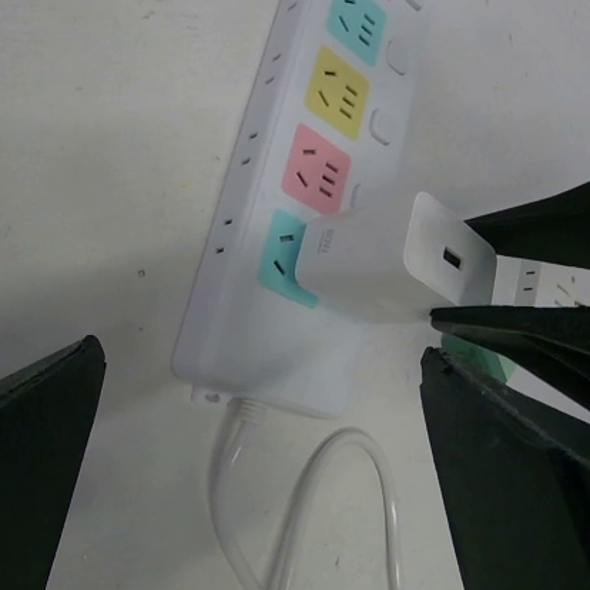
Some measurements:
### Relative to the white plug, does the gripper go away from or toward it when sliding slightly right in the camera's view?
toward

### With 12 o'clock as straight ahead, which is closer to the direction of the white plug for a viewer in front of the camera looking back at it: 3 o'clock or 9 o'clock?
9 o'clock

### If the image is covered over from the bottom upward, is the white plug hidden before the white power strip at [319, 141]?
yes

